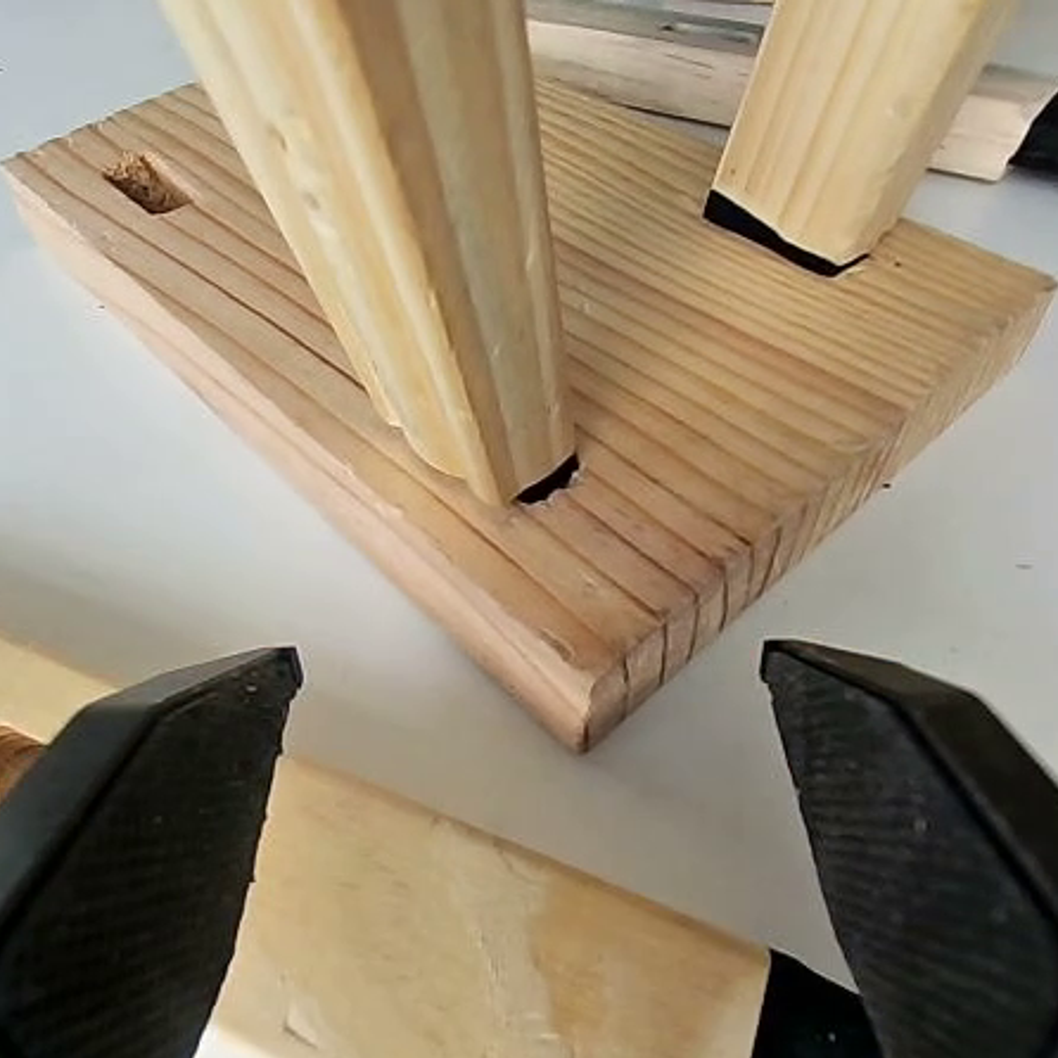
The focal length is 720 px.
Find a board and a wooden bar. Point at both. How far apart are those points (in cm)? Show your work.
Board: at (750, 392), depth ≈ 13.8 cm
Wooden bar: at (859, 84), depth ≈ 12.9 cm
Gap in the image plane ≈ 5.5 cm
Depth gap = 13.8 - 12.9 = 0.9 cm
Distance = √(gap in the image plane² + depth gap²) = √(5.5² + 0.9²) = 5.6 cm
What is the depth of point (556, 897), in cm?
9.2
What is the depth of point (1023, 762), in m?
0.062
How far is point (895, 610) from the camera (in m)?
0.137
